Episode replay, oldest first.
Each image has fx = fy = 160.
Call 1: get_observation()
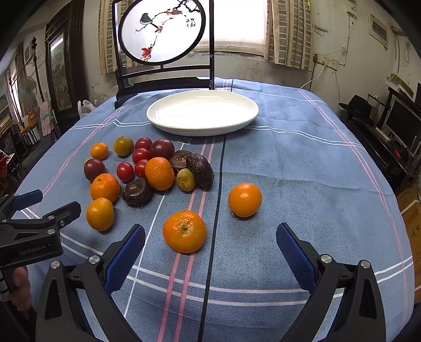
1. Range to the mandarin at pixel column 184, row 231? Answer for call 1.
Around 141mm
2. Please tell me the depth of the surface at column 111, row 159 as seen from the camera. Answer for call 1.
Around 266mm
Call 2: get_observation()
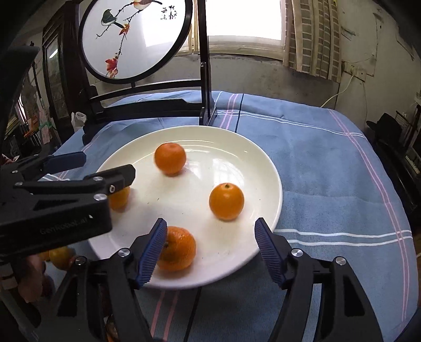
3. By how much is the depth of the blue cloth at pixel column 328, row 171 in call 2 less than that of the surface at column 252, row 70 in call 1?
730mm
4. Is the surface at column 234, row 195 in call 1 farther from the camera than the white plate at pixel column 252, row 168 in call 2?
No
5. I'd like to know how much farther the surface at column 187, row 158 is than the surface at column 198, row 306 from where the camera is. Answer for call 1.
Around 97mm
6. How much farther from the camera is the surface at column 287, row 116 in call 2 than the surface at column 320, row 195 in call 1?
187mm
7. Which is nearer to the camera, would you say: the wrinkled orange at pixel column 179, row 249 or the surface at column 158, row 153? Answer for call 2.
The wrinkled orange at pixel column 179, row 249
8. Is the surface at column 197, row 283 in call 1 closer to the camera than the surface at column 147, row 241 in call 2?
No
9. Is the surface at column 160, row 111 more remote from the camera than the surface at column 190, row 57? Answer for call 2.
No
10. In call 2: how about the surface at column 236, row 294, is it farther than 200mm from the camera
No
